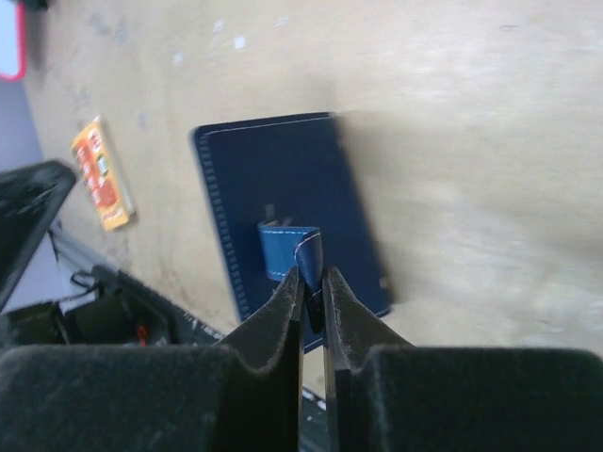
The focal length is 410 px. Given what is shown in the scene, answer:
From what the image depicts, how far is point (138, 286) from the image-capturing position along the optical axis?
469 millimetres

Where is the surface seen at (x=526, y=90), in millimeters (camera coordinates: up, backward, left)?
(48, -141, -80)

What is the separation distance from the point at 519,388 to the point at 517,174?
0.140 metres

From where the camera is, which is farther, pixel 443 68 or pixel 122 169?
pixel 122 169

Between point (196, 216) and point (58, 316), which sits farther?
point (58, 316)

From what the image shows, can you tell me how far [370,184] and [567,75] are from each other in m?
0.093

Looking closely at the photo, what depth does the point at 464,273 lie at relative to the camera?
17.8cm

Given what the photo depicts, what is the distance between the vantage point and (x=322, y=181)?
0.192m

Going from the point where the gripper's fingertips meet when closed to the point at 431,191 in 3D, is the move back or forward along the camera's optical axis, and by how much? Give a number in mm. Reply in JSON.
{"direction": "forward", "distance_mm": 30}

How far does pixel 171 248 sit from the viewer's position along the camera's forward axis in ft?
1.260

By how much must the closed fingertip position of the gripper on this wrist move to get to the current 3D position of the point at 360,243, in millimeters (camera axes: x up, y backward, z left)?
(9, -53, -25)

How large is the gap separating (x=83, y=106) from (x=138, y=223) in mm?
140

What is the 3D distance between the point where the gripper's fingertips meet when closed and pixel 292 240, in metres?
0.015

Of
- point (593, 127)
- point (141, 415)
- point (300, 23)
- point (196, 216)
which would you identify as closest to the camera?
point (141, 415)

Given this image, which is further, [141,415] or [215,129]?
[215,129]

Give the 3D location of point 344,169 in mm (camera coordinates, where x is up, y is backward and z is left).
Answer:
(27, -201, -21)

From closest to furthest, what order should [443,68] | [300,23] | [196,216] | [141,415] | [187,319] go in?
[141,415]
[443,68]
[300,23]
[196,216]
[187,319]

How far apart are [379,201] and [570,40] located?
0.326ft

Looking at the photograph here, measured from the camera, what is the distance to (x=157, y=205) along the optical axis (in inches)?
14.88

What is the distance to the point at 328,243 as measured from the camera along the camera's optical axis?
0.190m

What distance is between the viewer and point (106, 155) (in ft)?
1.345

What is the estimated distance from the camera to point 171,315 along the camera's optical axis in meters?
0.421

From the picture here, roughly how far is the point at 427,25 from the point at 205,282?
0.875 feet

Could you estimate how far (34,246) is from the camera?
0.187 m

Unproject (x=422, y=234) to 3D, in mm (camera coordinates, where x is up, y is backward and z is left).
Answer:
(-4, -188, -56)

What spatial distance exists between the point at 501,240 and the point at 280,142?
101mm

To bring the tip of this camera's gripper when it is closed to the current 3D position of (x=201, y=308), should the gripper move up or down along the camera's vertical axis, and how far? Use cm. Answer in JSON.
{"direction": "down", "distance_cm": 5.8}
